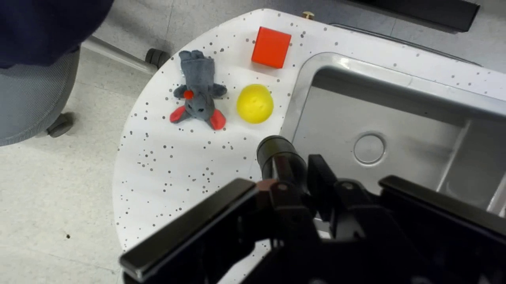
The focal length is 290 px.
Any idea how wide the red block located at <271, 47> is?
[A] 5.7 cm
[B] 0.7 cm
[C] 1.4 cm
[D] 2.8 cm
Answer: D
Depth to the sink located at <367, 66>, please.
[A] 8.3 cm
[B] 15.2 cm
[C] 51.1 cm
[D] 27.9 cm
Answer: D
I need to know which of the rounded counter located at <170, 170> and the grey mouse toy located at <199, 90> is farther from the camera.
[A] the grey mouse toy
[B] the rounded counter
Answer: B
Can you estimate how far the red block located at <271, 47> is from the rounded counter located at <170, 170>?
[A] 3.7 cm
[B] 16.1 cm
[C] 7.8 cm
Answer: B
